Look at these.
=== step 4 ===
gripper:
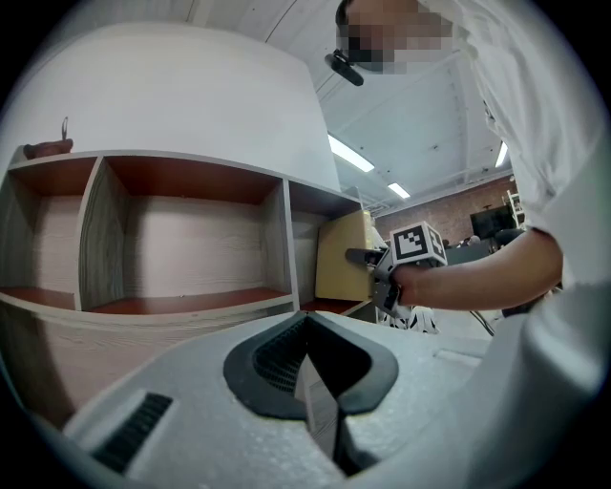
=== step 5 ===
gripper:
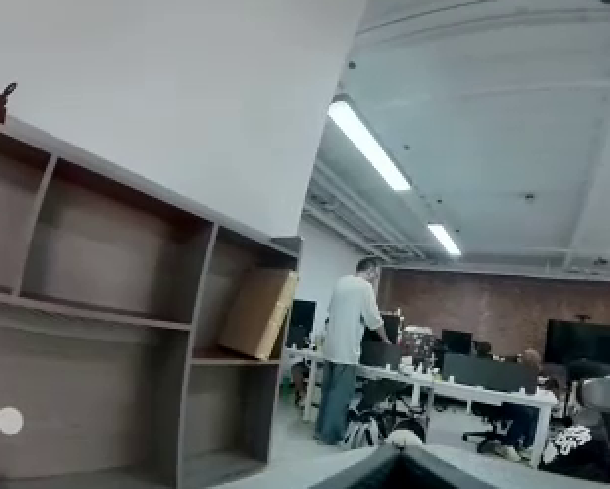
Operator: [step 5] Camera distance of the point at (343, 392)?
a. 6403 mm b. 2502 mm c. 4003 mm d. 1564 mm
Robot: b.
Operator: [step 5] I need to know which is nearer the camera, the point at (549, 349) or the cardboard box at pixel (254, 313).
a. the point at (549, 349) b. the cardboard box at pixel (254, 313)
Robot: b.
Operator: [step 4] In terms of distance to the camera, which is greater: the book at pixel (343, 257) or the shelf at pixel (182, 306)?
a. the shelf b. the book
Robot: b.
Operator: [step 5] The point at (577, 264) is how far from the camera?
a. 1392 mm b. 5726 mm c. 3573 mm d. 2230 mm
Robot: c.
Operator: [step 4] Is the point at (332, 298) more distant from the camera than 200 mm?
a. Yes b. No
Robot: a.
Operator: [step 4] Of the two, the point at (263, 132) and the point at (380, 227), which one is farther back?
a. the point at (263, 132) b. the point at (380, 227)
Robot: b.
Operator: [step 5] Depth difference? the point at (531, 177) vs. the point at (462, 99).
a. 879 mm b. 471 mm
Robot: b.
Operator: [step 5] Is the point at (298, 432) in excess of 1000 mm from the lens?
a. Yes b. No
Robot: a.
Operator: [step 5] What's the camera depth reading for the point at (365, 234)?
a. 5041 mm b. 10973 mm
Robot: a.
